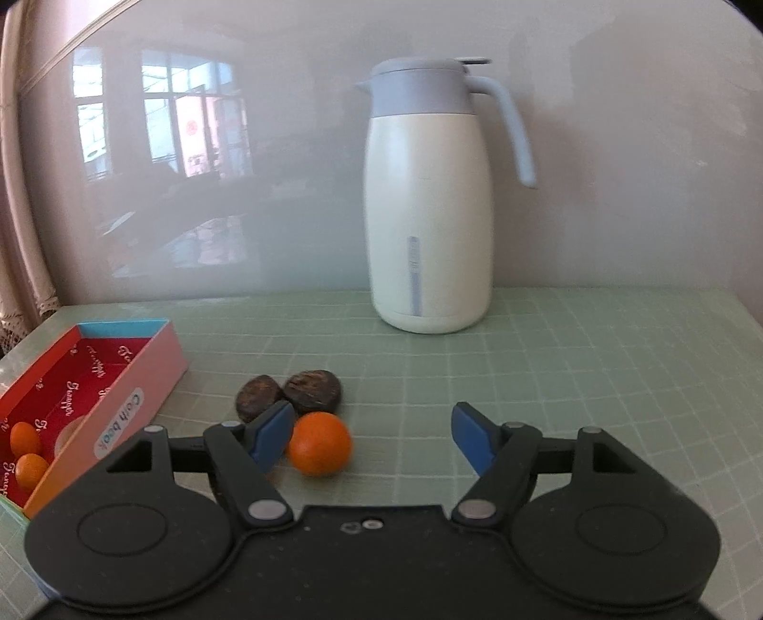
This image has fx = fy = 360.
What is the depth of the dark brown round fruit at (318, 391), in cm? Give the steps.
Physical span: about 4.4 cm
Edges: (283, 394), (341, 390)
Span in pixels = sqrt((341 - 283)^2 + (394 - 390)^2) = 58 px
Depth = focal length * physical span / span in pixels = 360 * 4.4 / 58 = 27.3 cm
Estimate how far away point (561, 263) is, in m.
0.423
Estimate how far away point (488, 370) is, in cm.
29.7
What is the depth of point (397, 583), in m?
0.041
